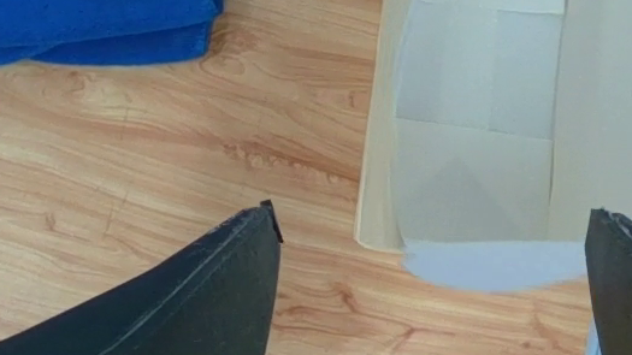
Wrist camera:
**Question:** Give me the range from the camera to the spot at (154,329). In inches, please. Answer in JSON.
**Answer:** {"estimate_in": 3.7}

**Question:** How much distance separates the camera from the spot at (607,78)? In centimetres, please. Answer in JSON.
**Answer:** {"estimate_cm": 35.1}

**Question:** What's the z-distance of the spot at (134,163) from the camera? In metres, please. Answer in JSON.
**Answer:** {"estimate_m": 0.439}

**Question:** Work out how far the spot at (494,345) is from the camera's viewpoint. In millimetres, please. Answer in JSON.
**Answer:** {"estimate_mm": 430}

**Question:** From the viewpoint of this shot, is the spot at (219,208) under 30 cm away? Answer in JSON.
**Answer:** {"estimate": false}

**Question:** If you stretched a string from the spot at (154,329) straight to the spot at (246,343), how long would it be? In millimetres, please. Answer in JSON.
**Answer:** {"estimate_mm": 37}

